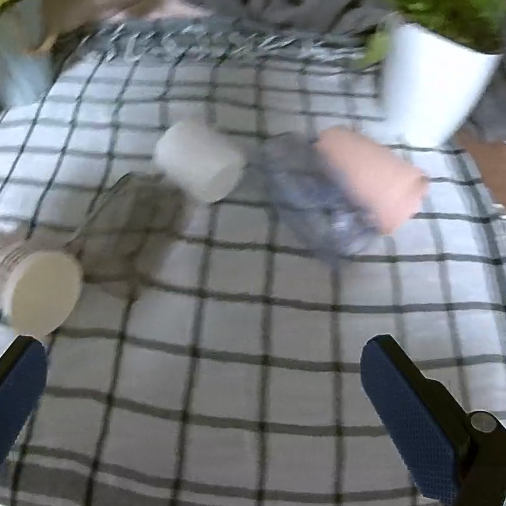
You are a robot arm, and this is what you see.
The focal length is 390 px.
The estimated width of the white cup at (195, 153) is 3.2 inches.
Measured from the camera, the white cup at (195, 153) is 13.7 inches away.
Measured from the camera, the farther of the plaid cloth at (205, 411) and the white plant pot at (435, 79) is the white plant pot.
